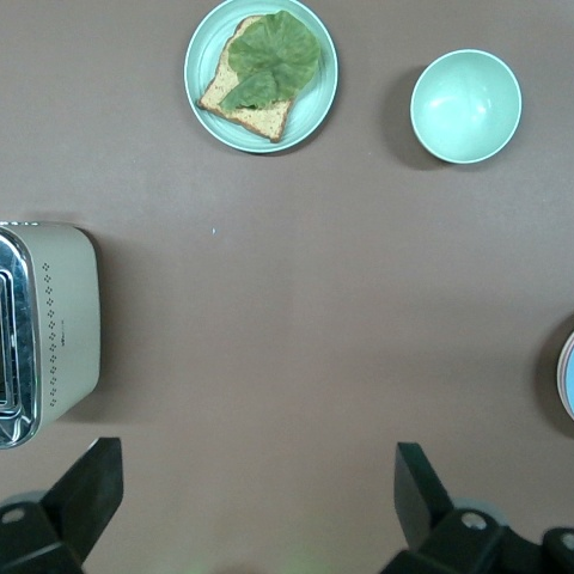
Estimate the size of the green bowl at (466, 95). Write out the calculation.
Real size ≈ 13.6 cm
Edges: (465, 49), (465, 163)
Apparent size = 163 - 49 = 114 px
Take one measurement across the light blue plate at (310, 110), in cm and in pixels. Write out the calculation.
Real size ≈ 19.9 cm
Edges: (184, 76), (337, 76)
Apparent size = 337 - 184 = 153 px
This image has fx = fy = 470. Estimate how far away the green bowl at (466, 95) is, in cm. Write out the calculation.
Depth = focal length * real size / apparent size = 470 * 13.6 / 114 = 56.1 cm
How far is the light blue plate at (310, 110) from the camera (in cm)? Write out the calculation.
Depth = focal length * real size / apparent size = 470 * 19.9 / 153 = 61.1 cm
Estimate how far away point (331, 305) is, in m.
0.651
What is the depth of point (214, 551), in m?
0.706
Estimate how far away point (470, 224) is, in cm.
63.1
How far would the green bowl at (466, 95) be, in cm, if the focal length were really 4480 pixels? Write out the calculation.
Depth = focal length * real size / apparent size = 4480 * 13.6 / 114 = 534.5 cm
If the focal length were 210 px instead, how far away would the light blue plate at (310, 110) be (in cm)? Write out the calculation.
Depth = focal length * real size / apparent size = 210 * 19.9 / 153 = 27.3 cm
